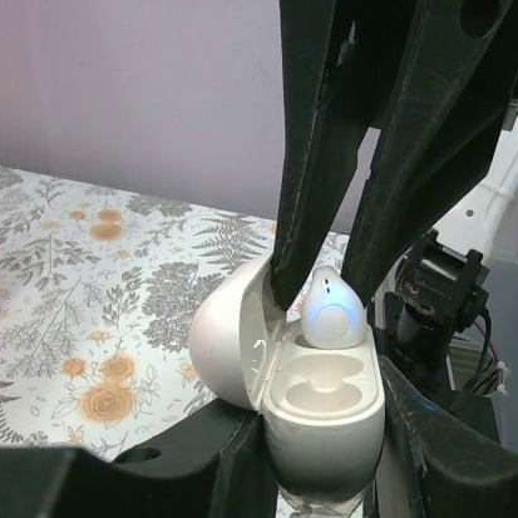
With pixel x growing to the right, is the x of the lid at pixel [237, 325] minus the x of the white earbud at pixel [333, 311] positive or negative?
Options: positive | negative
=> negative
After releasing the white earbud at pixel [333, 311], which way in the camera image should the wrist move to get to the lid, right or left?
Options: right | left
=> left
